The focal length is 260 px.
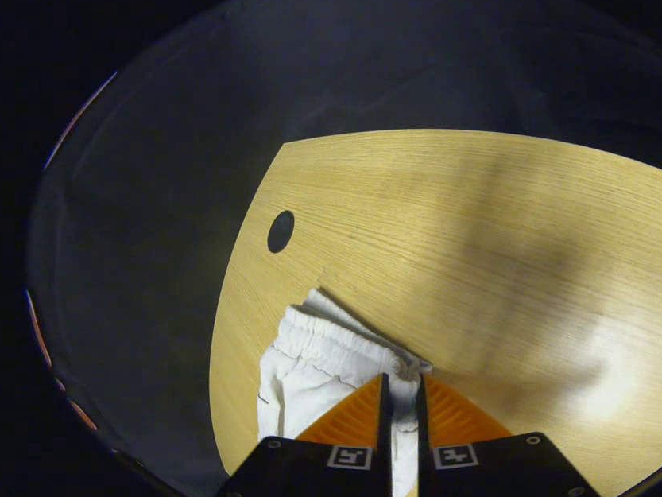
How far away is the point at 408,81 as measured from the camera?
0.355 m

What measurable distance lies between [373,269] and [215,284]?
321 mm

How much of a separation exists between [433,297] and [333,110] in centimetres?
40.1

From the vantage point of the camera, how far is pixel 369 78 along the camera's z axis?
13.80 inches

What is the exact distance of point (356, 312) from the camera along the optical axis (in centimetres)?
18.3

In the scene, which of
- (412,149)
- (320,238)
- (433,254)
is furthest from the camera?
(320,238)

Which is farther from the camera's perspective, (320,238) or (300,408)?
(320,238)

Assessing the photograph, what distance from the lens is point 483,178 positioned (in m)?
0.142

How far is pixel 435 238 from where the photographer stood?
0.506 feet

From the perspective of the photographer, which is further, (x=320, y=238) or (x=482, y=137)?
(x=320, y=238)

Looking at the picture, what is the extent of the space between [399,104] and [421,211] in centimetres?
34.6

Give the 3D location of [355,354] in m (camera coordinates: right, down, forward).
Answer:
(0.013, 0.079, 0.155)

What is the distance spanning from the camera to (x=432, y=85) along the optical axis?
353mm

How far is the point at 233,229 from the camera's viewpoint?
0.404m

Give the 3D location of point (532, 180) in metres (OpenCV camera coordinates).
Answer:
(0.120, -0.052, 0.116)

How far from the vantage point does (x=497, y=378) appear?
97mm

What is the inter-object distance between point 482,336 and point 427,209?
0.103m
